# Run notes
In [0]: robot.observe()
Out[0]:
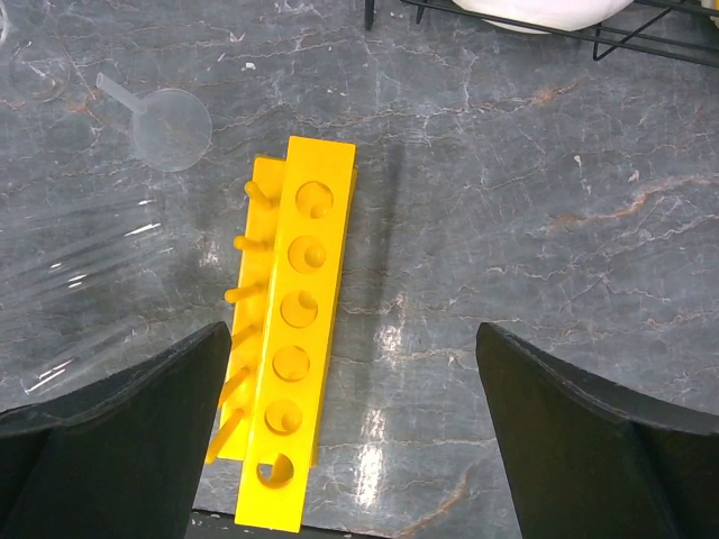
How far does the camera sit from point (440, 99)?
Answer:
From the viewpoint of this photo, point (440, 99) is 34.2 cm away.
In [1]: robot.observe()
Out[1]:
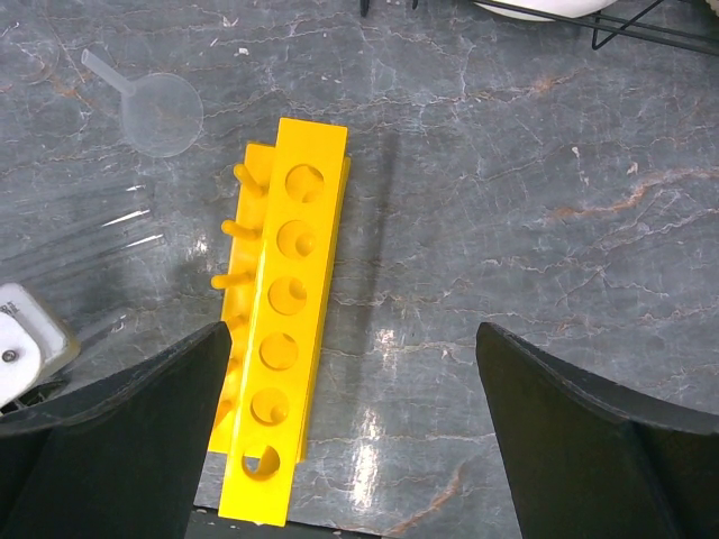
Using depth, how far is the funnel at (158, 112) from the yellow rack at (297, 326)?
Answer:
A string stretched from the funnel at (158, 112) to the yellow rack at (297, 326) would measure 21.0 cm.
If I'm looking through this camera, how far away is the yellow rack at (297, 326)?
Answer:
From the viewpoint of this photo, the yellow rack at (297, 326) is 24.7 cm away.
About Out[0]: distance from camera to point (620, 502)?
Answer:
The camera depth at point (620, 502) is 7.0 cm.
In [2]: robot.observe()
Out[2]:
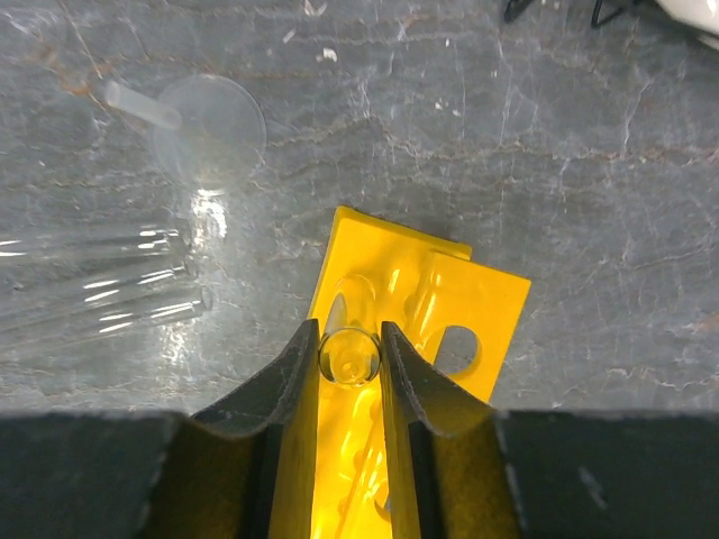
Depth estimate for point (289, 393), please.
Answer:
The distance from the camera to point (289, 393) is 8.8 cm.
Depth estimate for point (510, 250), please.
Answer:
The photo places point (510, 250) at a depth of 25.1 cm.
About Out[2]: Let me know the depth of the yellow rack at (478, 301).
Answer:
The depth of the yellow rack at (478, 301) is 19.8 cm.
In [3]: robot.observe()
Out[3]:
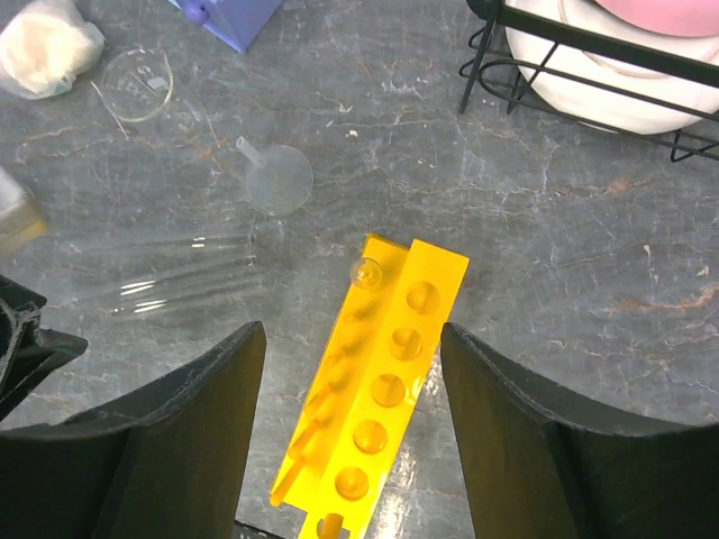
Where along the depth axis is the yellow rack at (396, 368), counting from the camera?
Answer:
The camera depth at the yellow rack at (396, 368) is 28.3 cm.
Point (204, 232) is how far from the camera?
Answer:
In camera coordinates, point (204, 232) has a depth of 39.3 cm.
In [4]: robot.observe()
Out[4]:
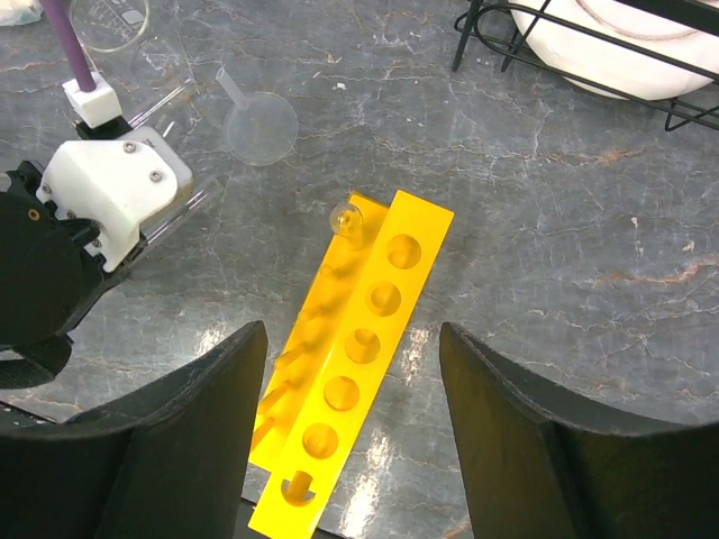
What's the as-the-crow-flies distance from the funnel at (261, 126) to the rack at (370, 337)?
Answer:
Taking depth into account, the funnel at (261, 126) and the rack at (370, 337) are 21.2 cm apart.
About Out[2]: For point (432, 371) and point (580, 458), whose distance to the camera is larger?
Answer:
When point (432, 371) and point (580, 458) are compared by camera distance, the farther is point (432, 371).
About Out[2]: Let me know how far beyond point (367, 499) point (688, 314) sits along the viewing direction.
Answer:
The extra depth of point (688, 314) over point (367, 499) is 7.6 cm.
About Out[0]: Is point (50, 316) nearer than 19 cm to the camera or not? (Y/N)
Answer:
N
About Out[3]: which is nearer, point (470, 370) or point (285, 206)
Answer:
Of point (470, 370) and point (285, 206), nearest the camera position is point (470, 370).
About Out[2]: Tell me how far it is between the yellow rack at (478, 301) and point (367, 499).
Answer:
In the real scene, the yellow rack at (478, 301) and point (367, 499) are separated by 9.7 cm, point to point.
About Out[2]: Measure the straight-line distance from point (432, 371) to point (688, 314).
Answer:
Straight-line distance, point (432, 371) to point (688, 314): 24.2 cm.
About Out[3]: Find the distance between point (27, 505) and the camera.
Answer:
The photo places point (27, 505) at a depth of 4.7 cm.
